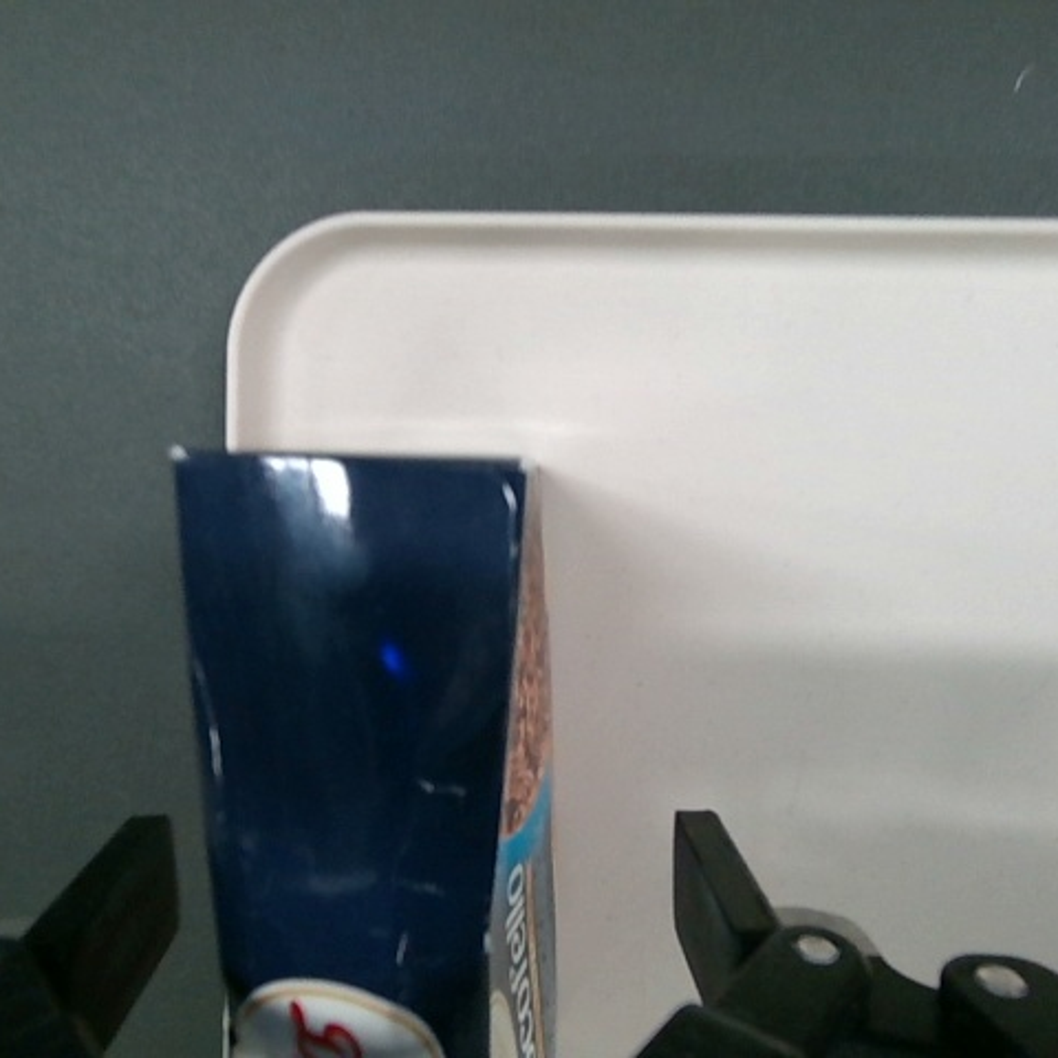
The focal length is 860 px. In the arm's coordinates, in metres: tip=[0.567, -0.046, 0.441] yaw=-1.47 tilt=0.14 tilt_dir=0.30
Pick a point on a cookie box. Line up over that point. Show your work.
Cookie box: at (358, 728)
Going straight down, the gripper lands at: (416, 814)
Gap right in the picture ≈ -0.007 m
Gap up in the picture ≈ 0.023 m
Picture right, in the arm's axes = (cos(yaw), sin(yaw)) = (cos(-1.47), sin(-1.47)) = (0.101, -0.995)
Picture up, in the arm's axes = (-sin(yaw), cos(yaw)) = (0.995, 0.101)
Move = gap right * picture right + gap up * picture up = -0.007 * (0.101, -0.995) + 0.023 * (0.995, 0.101) = (0.022, 0.009) m
Target = tip + move = (0.567, -0.046) + (0.022, 0.009) = (0.589, -0.037) m
Distance to move = sqrt(0.022^2 + 0.009^2) = 0.024 m
Lined up before moving (within 0.02 m)? 0.024 >= 0.02, so no
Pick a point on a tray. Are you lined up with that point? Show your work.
Tray: at (827, 486)
Going straight down, the gripper lands at: (416, 814)
Gap right in the picture ≈ 0.090 m
Gap up in the picture ≈ 0.062 m
Picture right, in the arm's axes = (cos(yaw), sin(yaw)) = (cos(-1.47), sin(-1.47)) = (0.101, -0.995)
Picture up, in the arm's axes = (-sin(yaw), cos(yaw)) = (0.995, 0.101)
Move = gap right * picture right + gap up * picture up = 0.090 * (0.101, -0.995) + 0.062 * (0.995, 0.101) = (0.071, -0.083) m
Target = tip + move = (0.567, -0.046) + (0.071, -0.083) = (0.638, -0.129) m
Distance to move = sqrt(0.071^2 + (-0.083)^2) = 0.109 m
Lined up (within 0.02 m)? 0.109 >= 0.02, so no
